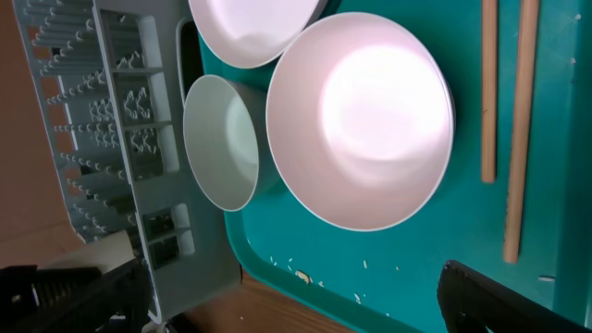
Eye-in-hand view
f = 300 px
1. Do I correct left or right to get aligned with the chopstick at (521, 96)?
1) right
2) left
1) right
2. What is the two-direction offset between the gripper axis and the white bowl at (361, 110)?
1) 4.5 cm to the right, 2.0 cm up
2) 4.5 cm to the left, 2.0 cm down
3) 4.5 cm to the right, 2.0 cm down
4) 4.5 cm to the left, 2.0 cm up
1) 4.5 cm to the right, 2.0 cm up
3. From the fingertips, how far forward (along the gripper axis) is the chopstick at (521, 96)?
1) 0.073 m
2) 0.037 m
1) 0.073 m
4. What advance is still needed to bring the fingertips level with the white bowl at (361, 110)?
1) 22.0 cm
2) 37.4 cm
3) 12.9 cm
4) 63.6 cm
3) 12.9 cm
